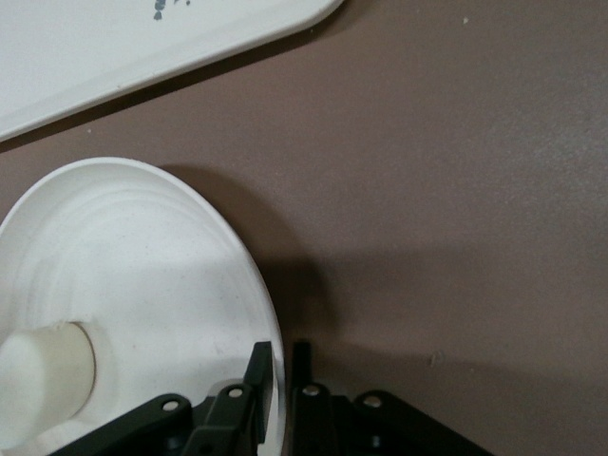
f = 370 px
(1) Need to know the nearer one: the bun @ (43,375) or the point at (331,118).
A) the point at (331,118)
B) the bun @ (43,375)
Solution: A
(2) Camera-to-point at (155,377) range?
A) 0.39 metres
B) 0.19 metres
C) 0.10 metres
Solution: B
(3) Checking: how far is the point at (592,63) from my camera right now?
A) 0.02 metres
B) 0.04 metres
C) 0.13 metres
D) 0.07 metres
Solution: C
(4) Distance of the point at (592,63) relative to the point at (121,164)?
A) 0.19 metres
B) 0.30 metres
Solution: A
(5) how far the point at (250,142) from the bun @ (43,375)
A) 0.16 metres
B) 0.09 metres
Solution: A
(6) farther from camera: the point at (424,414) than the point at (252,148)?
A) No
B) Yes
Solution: A
